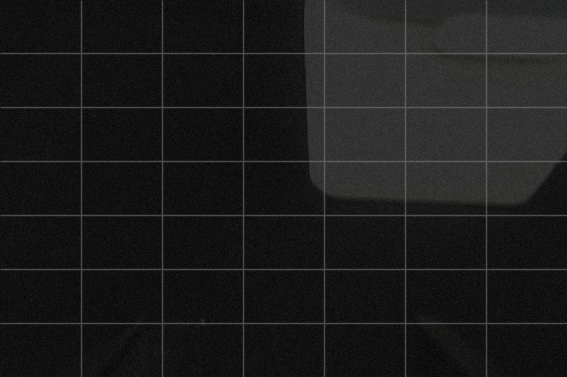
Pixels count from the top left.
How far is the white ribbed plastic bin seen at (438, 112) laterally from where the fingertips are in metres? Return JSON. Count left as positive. {"left_m": -0.119}
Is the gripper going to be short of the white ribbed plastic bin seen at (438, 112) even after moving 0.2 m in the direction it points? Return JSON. {"answer": true}
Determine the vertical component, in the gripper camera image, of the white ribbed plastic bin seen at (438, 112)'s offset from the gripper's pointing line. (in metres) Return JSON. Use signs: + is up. {"up_m": 0.019}
